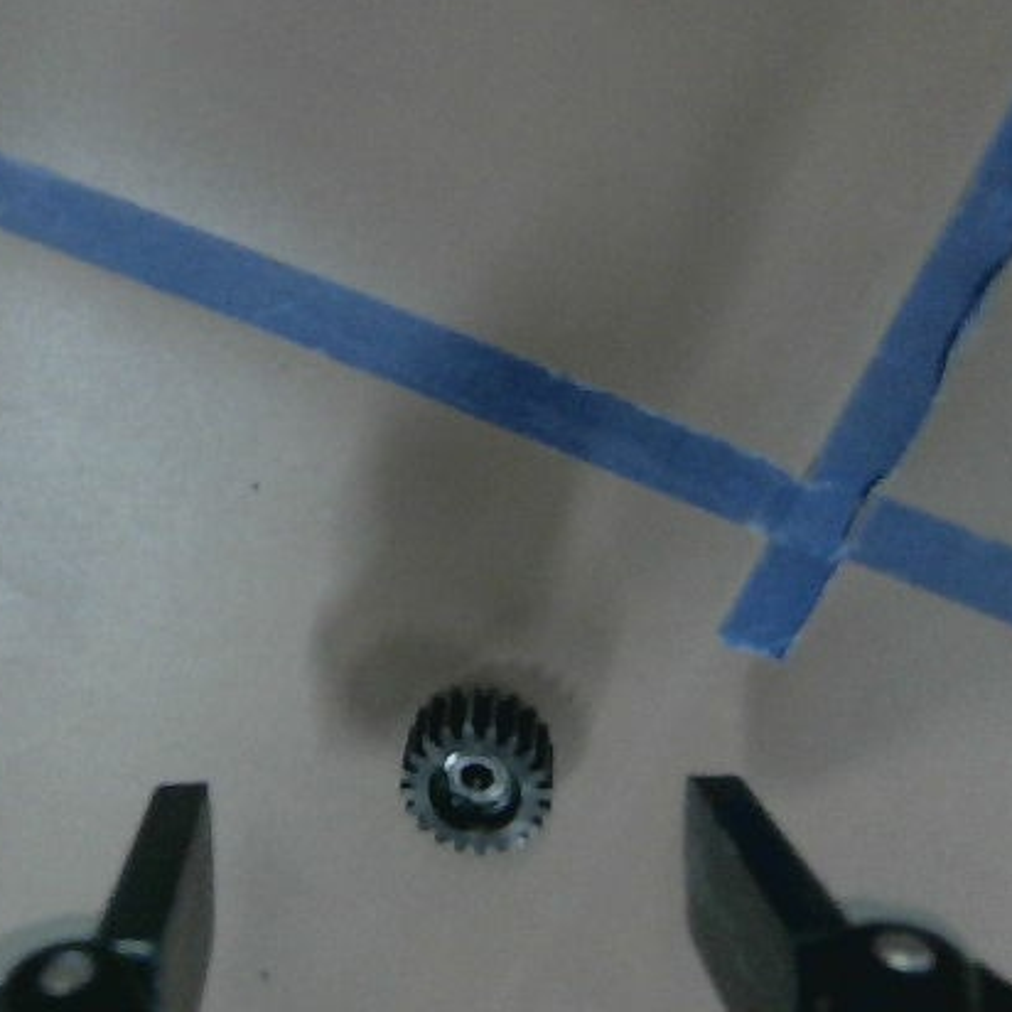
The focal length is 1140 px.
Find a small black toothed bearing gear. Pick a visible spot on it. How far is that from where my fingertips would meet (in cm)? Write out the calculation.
Where the fingertips would meet: at (445, 833), depth ≈ 16.0 cm
Small black toothed bearing gear: at (480, 747), depth ≈ 16.0 cm
Forward = object depth - fingertip depth = 16.0 - 16.0 = 0.0 cm
Right of the fingertips ≈ 0.5 cm
Down from the fingertips ≈ -1.2 cm
Total distance = √(forward² + right² + down²) = √(0.0² + 0.5² + (-1.2)²) = 1.3 cm
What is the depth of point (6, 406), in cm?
16.5
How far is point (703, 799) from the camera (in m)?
0.147
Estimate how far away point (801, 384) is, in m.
0.147
